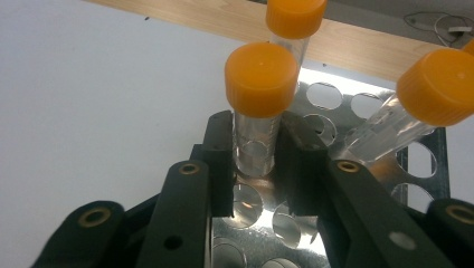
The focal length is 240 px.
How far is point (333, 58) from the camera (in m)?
0.27
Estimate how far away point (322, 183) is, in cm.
7.7
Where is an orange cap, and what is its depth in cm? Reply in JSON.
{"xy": [293, 15], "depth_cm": 8.2}
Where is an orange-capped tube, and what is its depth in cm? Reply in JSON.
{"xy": [261, 72], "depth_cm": 5.6}
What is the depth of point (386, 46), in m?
0.28
